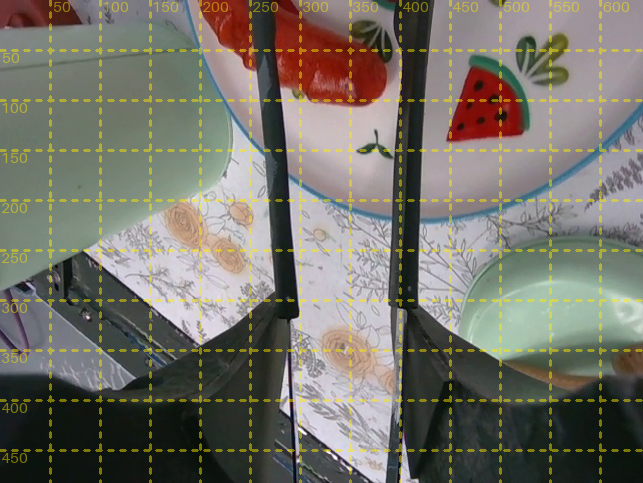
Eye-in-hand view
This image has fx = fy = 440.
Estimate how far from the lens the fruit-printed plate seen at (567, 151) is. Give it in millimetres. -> 161 millimeters
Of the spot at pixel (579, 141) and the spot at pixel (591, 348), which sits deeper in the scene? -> the spot at pixel (591, 348)
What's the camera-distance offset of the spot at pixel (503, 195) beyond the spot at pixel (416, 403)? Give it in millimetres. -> 80 millimeters
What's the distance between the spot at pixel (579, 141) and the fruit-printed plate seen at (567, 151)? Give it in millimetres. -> 5 millimeters
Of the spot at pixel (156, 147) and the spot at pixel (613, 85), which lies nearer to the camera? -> the spot at pixel (613, 85)
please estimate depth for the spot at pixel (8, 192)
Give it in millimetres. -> 161 millimeters
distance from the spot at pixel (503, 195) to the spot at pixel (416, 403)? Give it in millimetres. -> 111 millimeters
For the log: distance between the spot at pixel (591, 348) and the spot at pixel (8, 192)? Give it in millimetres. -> 239 millimeters
